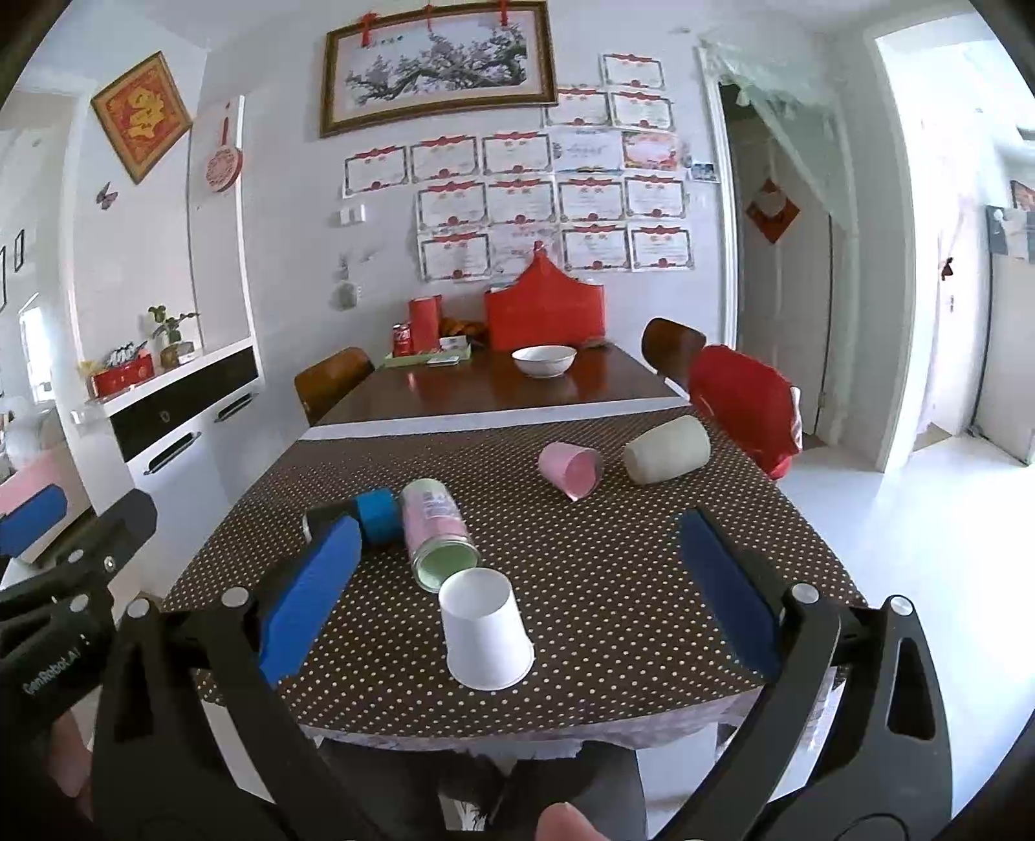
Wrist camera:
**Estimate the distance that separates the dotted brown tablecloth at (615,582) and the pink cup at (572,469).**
174 millimeters.

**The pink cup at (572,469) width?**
88 millimeters.

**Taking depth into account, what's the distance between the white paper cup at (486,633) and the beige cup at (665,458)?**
343 millimeters.

